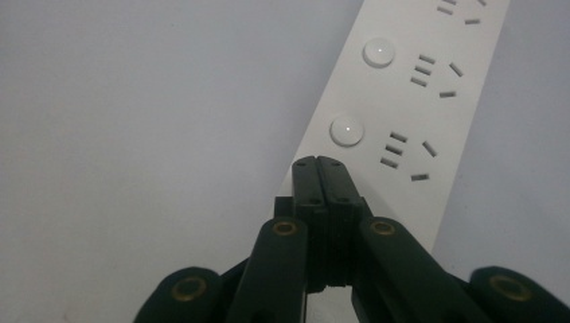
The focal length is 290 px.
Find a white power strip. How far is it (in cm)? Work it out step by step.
Location: (390, 121)
Opposite edges: (328, 81), (469, 125)
Size in the image = √((469 - 328)² + (125 - 81)²) = 148 px
True size ≈ 6.5 cm
Depth = focal length × true size / size in the image = 290 × 6.5 / 148 = 12.7 cm
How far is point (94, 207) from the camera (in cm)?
14.9
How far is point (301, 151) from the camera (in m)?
0.125
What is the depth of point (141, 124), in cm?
16.0
